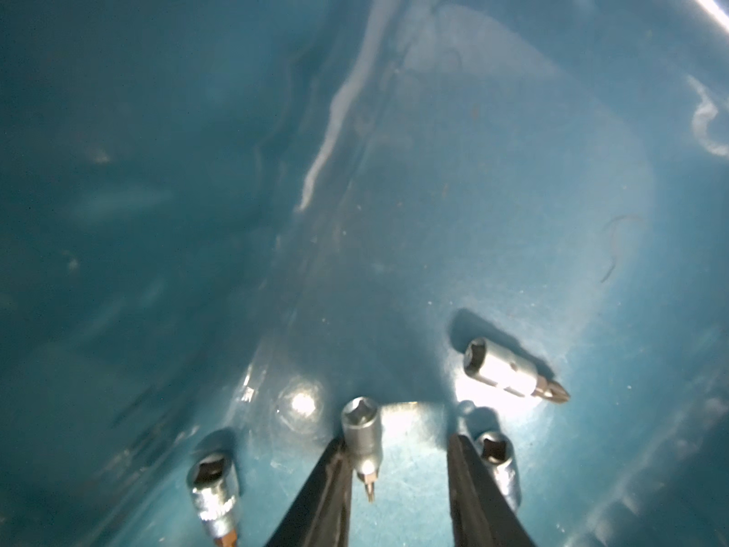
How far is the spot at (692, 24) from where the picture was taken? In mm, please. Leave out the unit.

62

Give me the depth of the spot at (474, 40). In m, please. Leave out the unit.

0.064

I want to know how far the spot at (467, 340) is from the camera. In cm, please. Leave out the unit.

8.5

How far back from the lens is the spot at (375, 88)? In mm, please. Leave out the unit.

67

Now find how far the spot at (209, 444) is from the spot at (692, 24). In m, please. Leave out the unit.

0.157

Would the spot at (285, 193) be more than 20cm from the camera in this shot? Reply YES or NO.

NO

